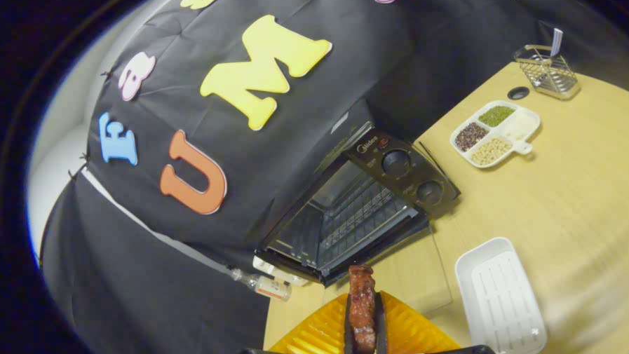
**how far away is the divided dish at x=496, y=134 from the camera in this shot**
Approximately 28.8 centimeters.

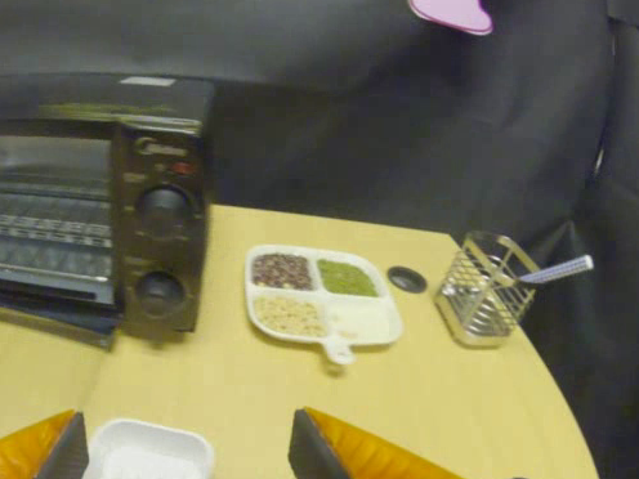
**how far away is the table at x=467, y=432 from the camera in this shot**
Approximately 30.6 centimeters.

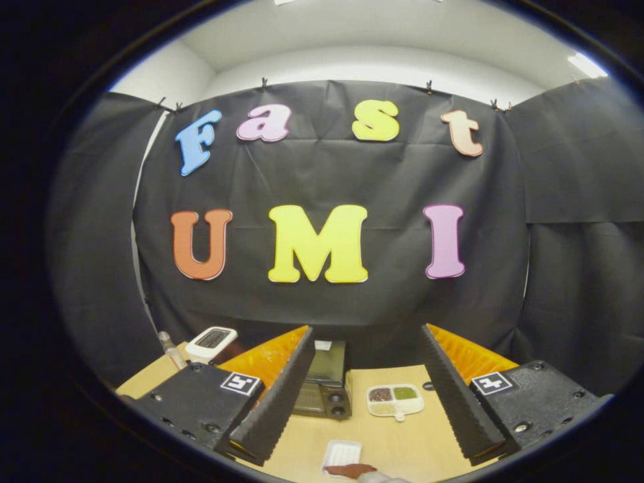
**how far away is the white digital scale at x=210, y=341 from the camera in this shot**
Approximately 56.9 centimeters.

